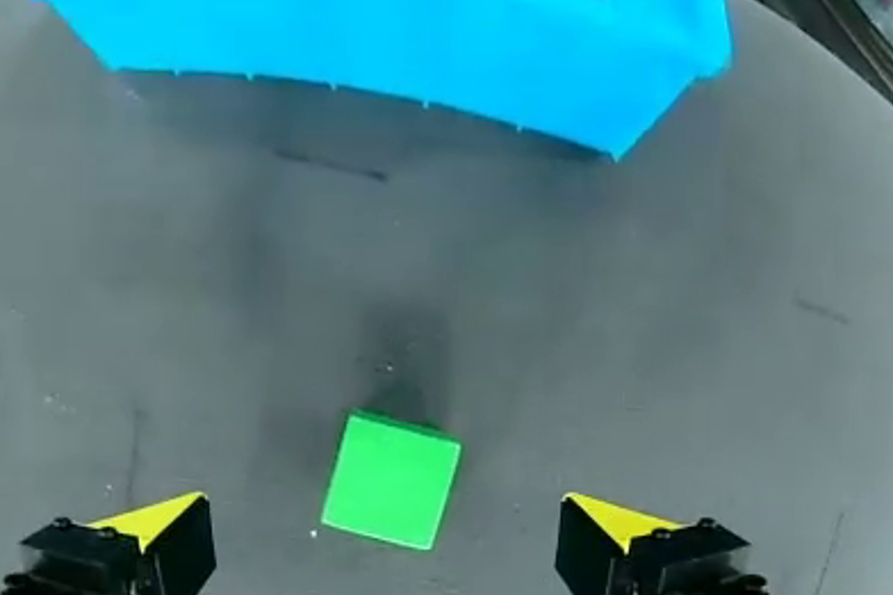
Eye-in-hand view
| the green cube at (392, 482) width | 3 cm |
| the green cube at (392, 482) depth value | 11 cm |
